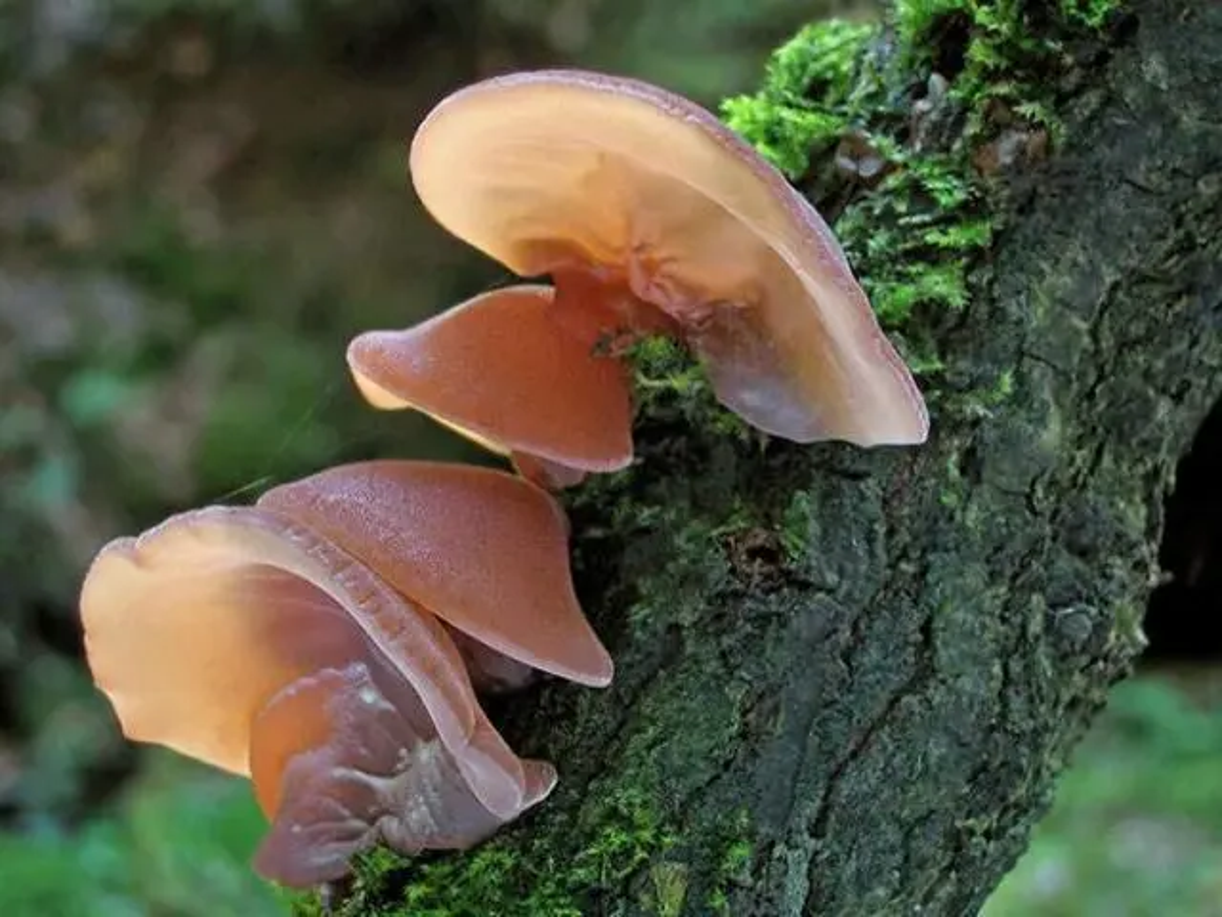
Along the viewing direction, how far away is the mushroom at column 344, row 650 in inches? Round it. Tell me briefly.
=> About 12 inches.
How much distance separates the camera from the mushroom cluster in inches? Round it. Tell me briefly.
=> That's 12 inches.
How far back from the lens is the brown mushroom cap at column 671, row 243 in inches? Round it. Tell me briefly.
=> Estimated at 12 inches.
